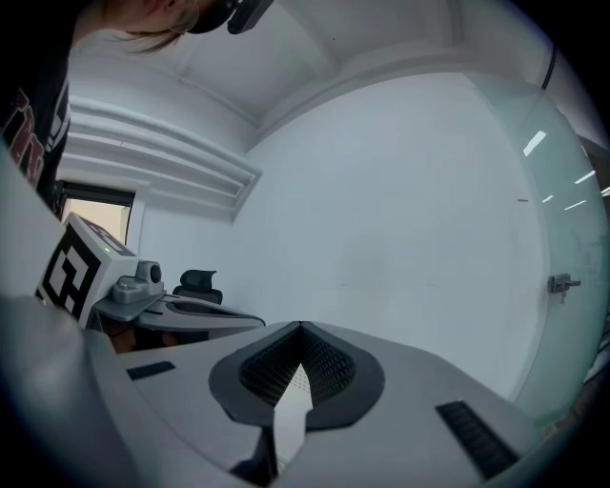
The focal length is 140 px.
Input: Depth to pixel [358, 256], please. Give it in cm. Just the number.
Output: 75.7
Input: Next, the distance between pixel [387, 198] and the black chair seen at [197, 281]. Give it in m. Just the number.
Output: 1.381
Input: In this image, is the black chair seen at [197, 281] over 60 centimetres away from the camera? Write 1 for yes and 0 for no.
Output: 1
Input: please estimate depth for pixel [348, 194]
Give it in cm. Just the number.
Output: 80.9
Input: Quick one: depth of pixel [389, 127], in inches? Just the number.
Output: 25.8
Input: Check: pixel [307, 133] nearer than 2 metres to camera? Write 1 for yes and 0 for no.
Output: 1
